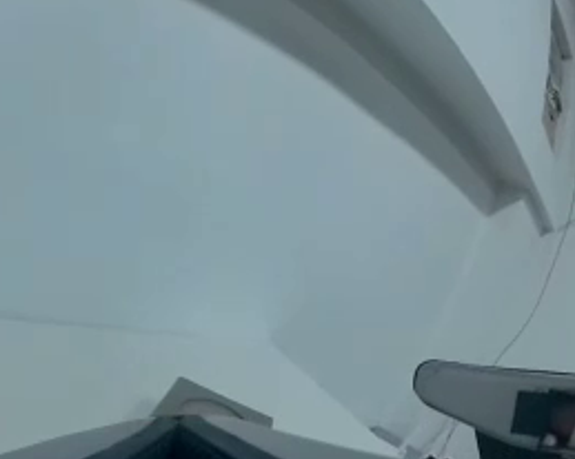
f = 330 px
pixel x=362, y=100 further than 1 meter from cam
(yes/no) no
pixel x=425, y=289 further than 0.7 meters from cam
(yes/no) yes
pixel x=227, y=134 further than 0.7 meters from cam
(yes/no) no
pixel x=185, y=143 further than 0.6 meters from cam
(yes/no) no
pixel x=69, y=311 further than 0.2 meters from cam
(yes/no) yes
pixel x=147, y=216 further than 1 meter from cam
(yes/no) no
